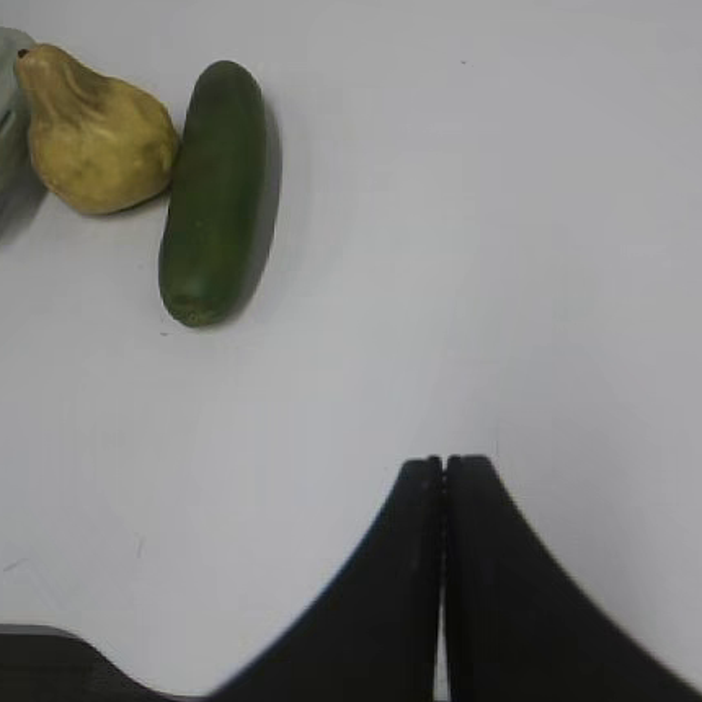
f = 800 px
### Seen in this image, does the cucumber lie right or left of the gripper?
left

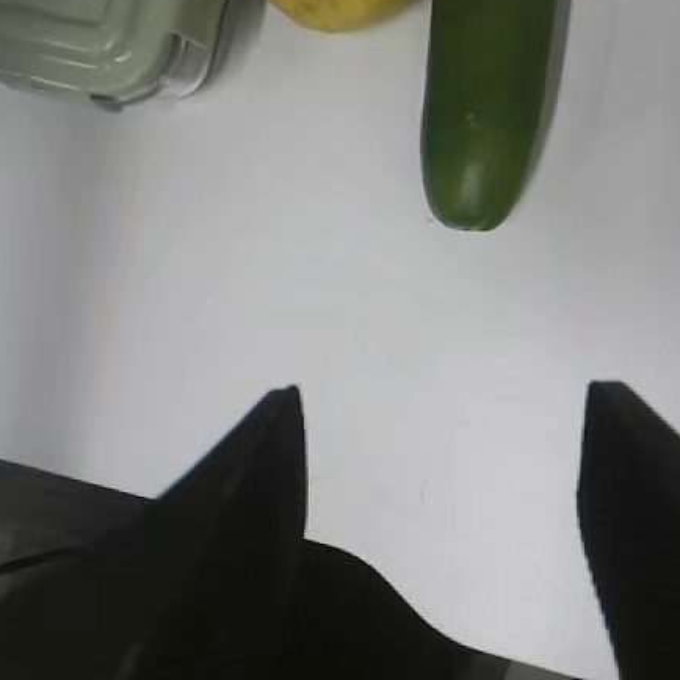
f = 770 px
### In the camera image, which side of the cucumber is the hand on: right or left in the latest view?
left

